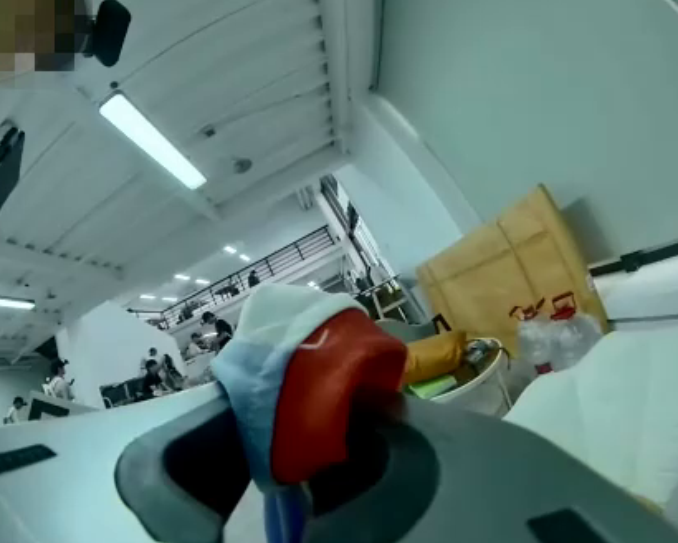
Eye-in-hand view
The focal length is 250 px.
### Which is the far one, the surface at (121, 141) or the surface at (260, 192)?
The surface at (260, 192), by depth.

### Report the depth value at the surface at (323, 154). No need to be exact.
It's 3.4 m away.

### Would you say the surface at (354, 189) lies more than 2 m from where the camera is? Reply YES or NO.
YES

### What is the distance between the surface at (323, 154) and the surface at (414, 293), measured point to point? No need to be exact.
approx 2.4 m

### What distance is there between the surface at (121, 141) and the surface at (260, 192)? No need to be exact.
That's roughly 2.0 m.

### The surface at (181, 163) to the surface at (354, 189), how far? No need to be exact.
2.9 m or so.

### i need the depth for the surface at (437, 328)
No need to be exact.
About 1.9 m.

